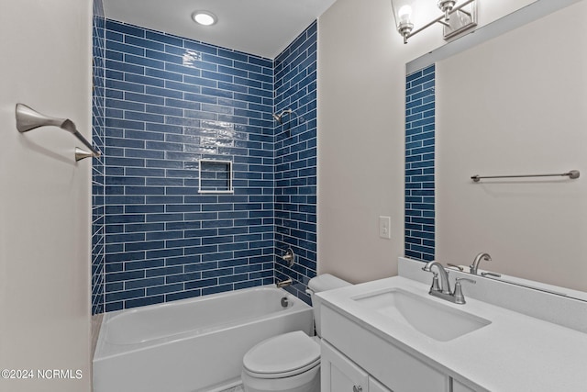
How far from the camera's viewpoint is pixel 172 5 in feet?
6.86

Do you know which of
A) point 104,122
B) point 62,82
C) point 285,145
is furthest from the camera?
point 285,145

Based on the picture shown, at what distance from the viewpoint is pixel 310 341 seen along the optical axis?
69.9 inches

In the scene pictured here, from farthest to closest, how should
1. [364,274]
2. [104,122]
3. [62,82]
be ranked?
[104,122] → [364,274] → [62,82]

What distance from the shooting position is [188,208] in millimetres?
2518

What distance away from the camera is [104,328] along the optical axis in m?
2.00

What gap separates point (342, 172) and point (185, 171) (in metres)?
1.37

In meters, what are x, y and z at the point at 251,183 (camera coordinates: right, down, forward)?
(-0.40, -0.12, 2.80)

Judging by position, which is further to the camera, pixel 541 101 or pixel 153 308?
pixel 153 308

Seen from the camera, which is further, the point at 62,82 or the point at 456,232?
the point at 456,232

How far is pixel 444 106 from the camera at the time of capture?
1.35 m

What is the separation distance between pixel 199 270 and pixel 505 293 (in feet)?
7.28

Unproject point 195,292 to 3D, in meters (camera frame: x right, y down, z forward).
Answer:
(-0.86, 0.85, 2.54)

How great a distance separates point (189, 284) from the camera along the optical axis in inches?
99.0

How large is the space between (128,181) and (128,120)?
48cm

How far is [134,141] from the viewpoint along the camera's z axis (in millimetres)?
2318

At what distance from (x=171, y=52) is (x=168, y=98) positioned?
40cm

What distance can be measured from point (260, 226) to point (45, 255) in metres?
2.24

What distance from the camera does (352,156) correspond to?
1.91 m

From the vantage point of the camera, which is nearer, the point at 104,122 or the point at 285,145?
the point at 104,122

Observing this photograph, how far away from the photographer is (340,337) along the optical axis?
1.13 metres

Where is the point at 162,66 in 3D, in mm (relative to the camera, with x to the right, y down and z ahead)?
(-1094, -1082, 2416)

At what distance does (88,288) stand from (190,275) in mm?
1276
